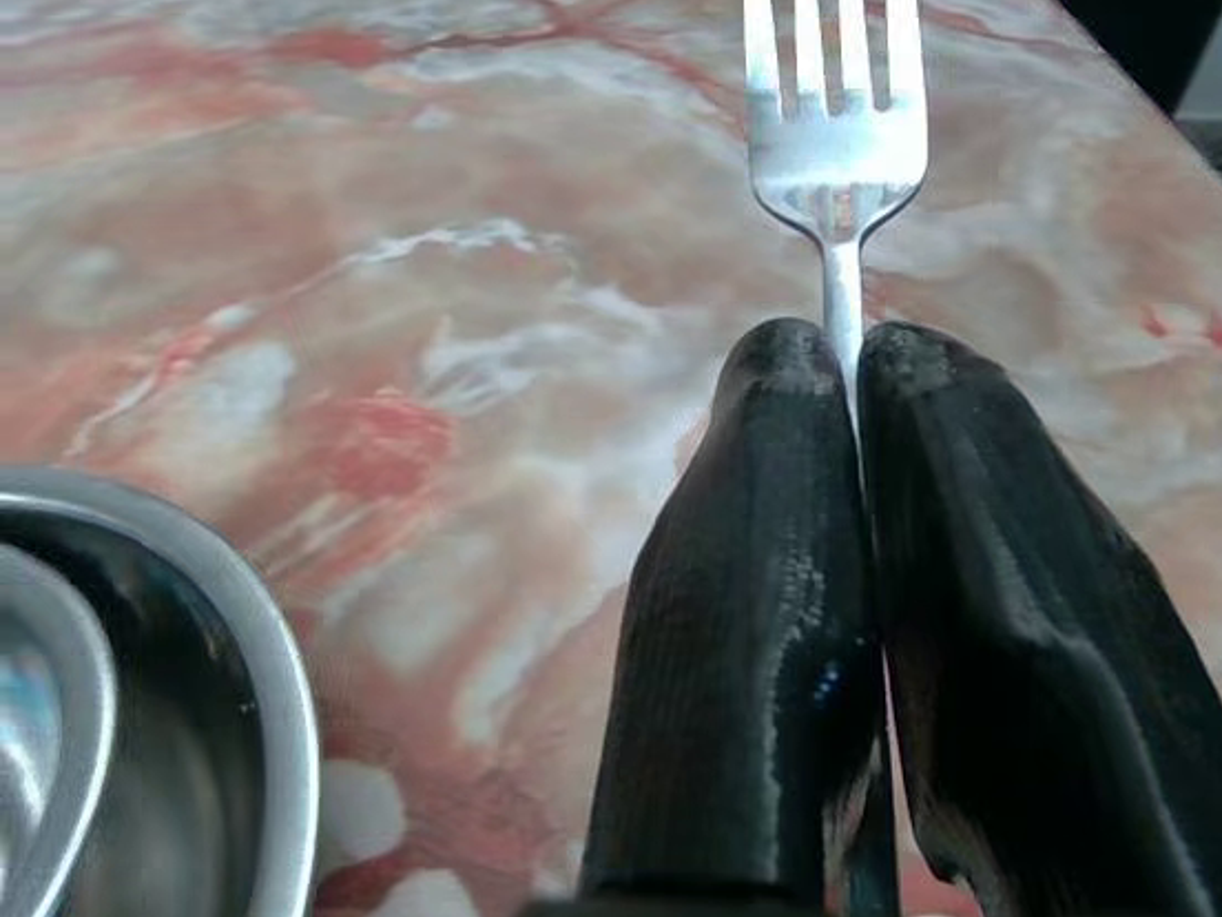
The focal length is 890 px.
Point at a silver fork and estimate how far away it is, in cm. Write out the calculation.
Position in the image: (837, 169)
Opposite edges: (749, 148), (925, 140)
Size in the image = sqrt((925 - 749)^2 + (148 - 140)^2) = 176 px
True size: about 2.4 cm
Depth = focal length * true size / size in the image = 890 * 2.4 / 176 = 12.1 cm
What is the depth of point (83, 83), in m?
0.403
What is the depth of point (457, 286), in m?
0.307
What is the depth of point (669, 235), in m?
0.336
